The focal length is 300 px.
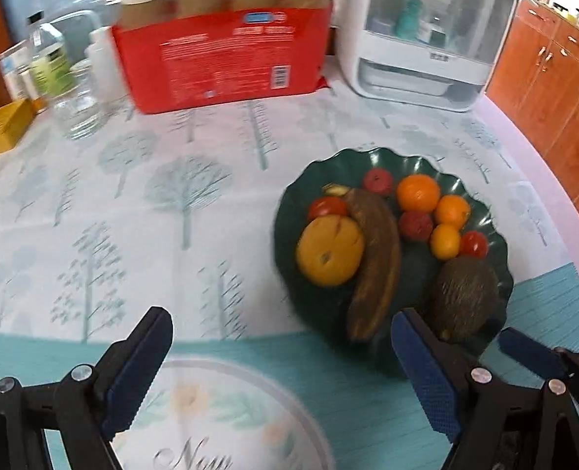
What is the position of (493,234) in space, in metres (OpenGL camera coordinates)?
(0.219, 0.000, -0.271)

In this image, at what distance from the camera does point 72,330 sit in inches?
8.37

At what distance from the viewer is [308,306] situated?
8.89 inches

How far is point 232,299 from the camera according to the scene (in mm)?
246

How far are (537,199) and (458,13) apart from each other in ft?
0.993

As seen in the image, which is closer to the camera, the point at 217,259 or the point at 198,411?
the point at 198,411

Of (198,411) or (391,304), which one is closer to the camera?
(198,411)

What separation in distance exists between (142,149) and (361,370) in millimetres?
349

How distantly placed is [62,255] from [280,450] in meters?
0.278

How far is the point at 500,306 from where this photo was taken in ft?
0.737

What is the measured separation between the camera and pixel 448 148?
0.381 m

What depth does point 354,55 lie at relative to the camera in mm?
373

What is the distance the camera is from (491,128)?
43.5 cm

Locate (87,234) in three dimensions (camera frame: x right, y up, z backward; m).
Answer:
(-0.213, 0.000, -0.269)

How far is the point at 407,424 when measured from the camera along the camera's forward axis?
0.194m

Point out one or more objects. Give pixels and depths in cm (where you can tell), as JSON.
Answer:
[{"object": "brown oval fruit", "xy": [467, 295], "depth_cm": 19.8}, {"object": "dark green scalloped plate", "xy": [497, 241], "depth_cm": 26.5}, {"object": "brown banana", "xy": [374, 256], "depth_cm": 23.3}, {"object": "glass", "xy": [74, 94]}, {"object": "white cabinet appliance", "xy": [428, 15], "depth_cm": 31.5}, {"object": "yellow-orange fruit", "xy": [330, 249], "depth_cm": 22.1}]

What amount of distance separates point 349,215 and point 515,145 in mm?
411

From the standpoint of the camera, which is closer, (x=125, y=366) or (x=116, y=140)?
(x=125, y=366)
